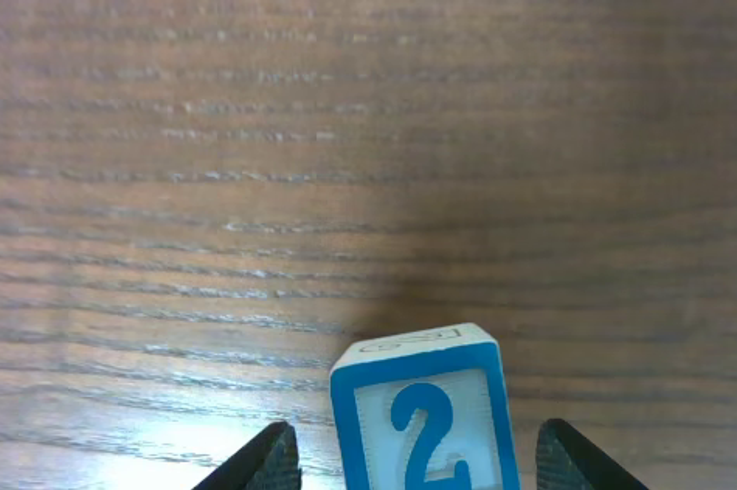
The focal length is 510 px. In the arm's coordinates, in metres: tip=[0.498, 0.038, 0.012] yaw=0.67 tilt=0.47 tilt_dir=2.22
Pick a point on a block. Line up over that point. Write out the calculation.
Block: at (418, 382)
Spot straight below the gripper: (410, 461)
Offset right in the image ≈ 0.002 m
Offset up in the image ≈ 0.017 m
Image right, in the arm's axes = (cos(yaw), sin(yaw)) = (cos(0.67), sin(0.67)) = (0.784, 0.621)
Image up, in the arm's axes = (-sin(yaw), cos(yaw)) = (-0.621, 0.784)
Move = offset right × image right + offset up × image up = 0.002 × (0.784, 0.621) + 0.017 × (-0.621, 0.784) = (-0.009, 0.015) m
Target = tip + move = (0.498, 0.038) + (-0.009, 0.015) = (0.489, 0.053) m
Length of the move = √((-0.009)² + 0.015²) = 0.017 m
Lined up already (within 0.02 m)? 0.017 < 0.02, so yes
